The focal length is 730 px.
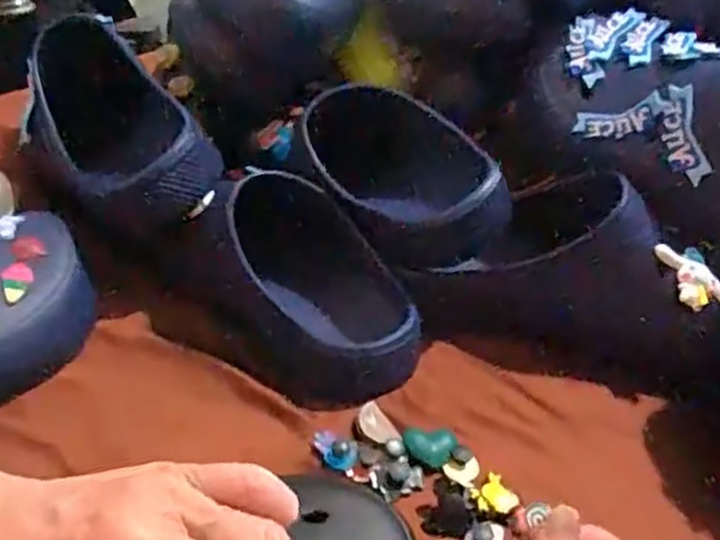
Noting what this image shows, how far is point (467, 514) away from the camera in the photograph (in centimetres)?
39.8

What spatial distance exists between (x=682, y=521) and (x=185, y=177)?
1.220 feet

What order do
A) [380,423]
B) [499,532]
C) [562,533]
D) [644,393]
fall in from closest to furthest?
[562,533] < [499,532] < [380,423] < [644,393]

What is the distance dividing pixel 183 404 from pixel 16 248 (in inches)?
5.66

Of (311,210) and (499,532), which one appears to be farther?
(311,210)

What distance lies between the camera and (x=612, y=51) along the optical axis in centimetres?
52.7

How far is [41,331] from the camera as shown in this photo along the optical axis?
1.461 ft

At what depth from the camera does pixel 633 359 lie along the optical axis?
0.480m

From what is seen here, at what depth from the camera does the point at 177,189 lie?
49.2cm

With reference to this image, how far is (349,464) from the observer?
16.17 inches

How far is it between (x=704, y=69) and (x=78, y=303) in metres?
0.428

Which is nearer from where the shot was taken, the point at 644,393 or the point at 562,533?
the point at 562,533

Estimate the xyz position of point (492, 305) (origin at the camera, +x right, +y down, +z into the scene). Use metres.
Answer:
(0.089, 0.024, 0.498)

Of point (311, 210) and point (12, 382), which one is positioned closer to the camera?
point (12, 382)

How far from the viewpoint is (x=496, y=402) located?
0.472 metres

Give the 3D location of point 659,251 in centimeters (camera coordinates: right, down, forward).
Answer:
(19.2, -1.2, 47.0)

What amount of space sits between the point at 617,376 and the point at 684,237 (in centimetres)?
9.9

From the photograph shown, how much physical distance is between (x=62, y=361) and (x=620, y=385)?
1.171 feet

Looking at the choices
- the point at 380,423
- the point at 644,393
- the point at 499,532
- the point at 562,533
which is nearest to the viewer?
the point at 562,533

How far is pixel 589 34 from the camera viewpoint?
536 millimetres

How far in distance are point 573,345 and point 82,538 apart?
356mm

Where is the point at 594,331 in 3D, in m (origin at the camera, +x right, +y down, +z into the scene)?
(0.156, 0.041, 0.487)

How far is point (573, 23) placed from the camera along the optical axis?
54.1 centimetres
